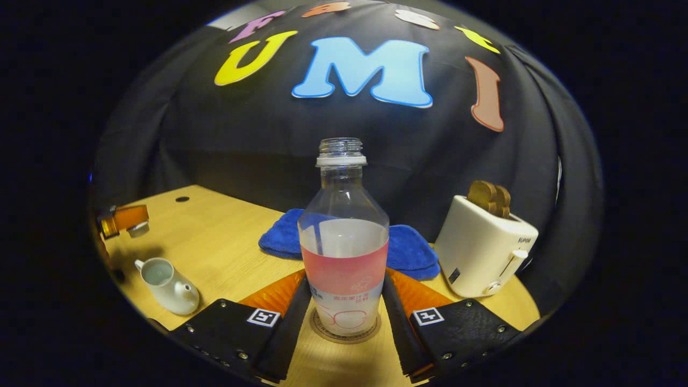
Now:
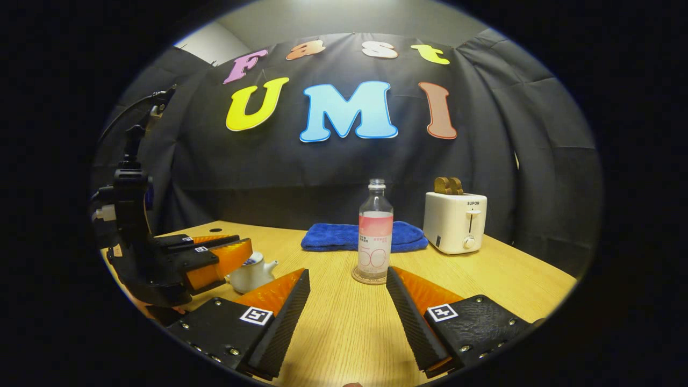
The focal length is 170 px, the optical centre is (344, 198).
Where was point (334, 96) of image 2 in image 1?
[350, 49]
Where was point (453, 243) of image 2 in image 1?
[473, 285]
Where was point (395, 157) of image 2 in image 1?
[420, 136]
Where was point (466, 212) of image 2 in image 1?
[511, 252]
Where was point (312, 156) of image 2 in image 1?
[304, 118]
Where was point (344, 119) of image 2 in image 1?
[358, 74]
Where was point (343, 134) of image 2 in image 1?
[352, 92]
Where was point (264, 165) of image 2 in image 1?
[244, 126]
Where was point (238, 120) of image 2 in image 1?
[228, 74]
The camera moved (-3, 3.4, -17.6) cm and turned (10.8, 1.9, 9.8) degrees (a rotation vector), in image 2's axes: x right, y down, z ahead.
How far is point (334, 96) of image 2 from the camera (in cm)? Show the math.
Same point in image 1: (350, 49)
Lens distortion: too large to triangulate
Estimated depth ≈ 57.6 cm
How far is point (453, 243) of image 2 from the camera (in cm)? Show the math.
Same point in image 1: (473, 285)
Lens distortion: too large to triangulate
Estimated depth ≈ 32.8 cm
